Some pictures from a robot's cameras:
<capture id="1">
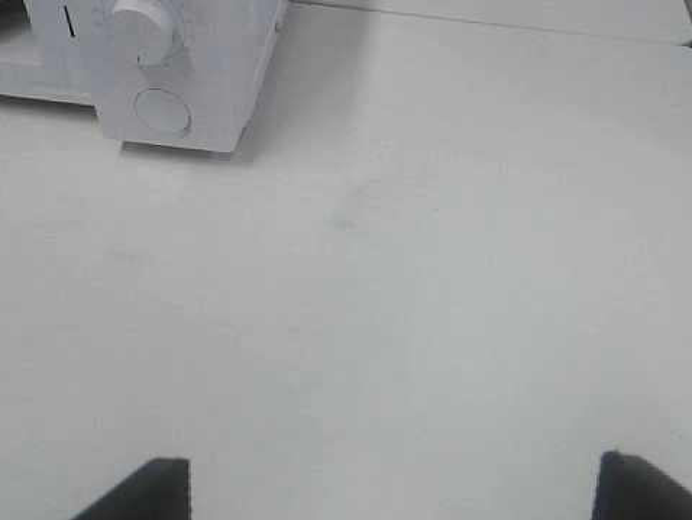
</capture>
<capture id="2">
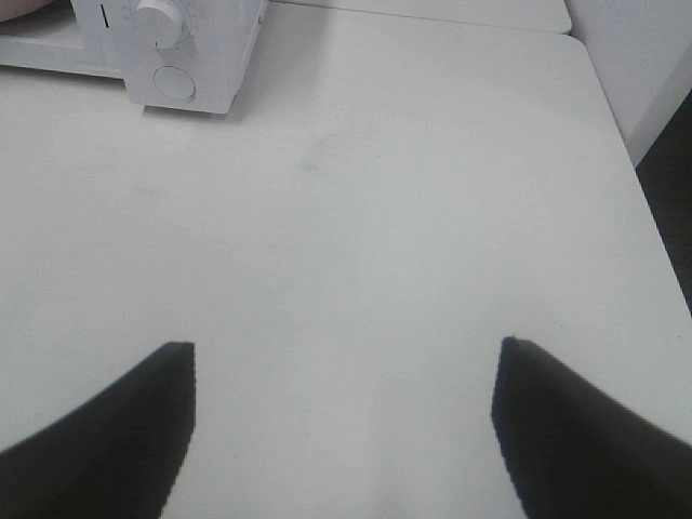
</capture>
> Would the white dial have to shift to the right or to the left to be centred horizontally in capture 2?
right
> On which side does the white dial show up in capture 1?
left
